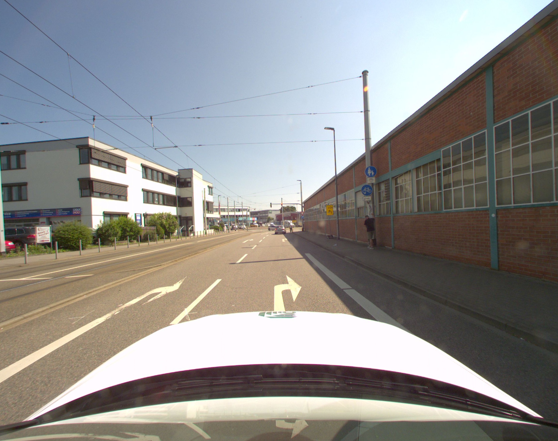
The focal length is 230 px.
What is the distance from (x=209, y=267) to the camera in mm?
8657

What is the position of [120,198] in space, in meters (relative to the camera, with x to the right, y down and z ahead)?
(-21.25, -2.92, 30.49)

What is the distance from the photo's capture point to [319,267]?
8.10m

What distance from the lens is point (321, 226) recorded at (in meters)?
28.6

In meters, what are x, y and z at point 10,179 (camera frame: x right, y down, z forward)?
(-29.80, -4.48, 24.93)

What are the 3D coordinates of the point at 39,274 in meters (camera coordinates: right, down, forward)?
(-8.27, 1.83, 7.74)

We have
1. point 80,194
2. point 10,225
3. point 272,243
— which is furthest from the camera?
point 10,225

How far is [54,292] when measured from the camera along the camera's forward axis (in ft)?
17.7

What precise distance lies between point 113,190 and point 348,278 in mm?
29679

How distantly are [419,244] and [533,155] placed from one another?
418cm

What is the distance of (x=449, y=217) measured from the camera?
7.32m

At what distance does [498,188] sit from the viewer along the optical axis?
5.81 metres

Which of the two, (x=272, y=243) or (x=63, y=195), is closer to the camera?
(x=272, y=243)

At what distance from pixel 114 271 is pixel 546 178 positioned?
1219 centimetres

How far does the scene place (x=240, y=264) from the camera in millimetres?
9200

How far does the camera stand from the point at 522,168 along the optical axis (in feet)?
19.3

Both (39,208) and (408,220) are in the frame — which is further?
(39,208)

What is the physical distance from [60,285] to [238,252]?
8125 mm

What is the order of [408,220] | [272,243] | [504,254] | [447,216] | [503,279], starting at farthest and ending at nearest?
[272,243]
[408,220]
[447,216]
[504,254]
[503,279]

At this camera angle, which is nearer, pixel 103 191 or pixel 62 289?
pixel 62 289

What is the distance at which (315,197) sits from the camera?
32042mm

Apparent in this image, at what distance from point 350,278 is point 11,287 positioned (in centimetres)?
913

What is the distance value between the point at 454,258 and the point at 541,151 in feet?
10.8
